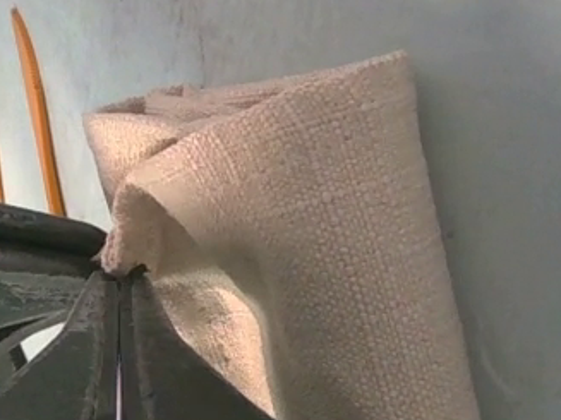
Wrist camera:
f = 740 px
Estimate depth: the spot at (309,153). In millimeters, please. 109
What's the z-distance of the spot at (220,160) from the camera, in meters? 0.113
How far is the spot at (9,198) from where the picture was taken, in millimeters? 344
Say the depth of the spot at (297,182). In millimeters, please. 110
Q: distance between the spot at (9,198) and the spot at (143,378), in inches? 11.1
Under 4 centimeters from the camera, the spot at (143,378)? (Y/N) N
